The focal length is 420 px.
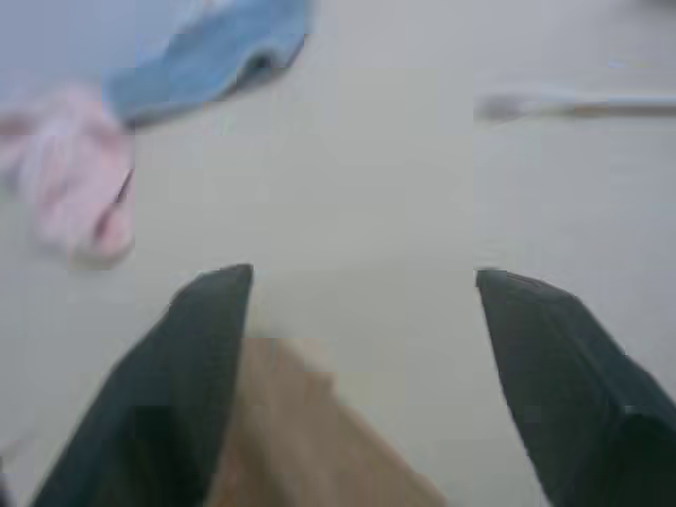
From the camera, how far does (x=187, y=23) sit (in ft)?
1.957

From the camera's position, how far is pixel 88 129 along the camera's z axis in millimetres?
521

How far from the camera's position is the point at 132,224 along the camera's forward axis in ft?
1.462

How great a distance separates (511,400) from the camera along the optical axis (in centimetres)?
8.1

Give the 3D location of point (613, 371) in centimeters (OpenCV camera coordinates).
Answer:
(4.0, 1.7, 6.1)

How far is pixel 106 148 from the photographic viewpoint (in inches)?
19.38

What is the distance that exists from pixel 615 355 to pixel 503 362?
0.026m

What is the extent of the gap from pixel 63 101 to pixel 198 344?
0.629m

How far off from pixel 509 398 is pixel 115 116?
0.604 meters

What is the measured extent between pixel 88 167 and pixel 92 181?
0.90 inches

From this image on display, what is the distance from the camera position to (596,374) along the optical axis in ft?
0.199

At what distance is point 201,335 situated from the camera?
2.81 inches

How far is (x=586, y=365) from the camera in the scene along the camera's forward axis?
6.2 centimetres

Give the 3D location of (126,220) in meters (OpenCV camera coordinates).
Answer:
(-0.226, -0.037, 0.442)

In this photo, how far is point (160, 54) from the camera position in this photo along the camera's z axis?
0.597 m

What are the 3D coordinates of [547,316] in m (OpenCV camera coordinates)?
(0.036, 0.011, 0.072)
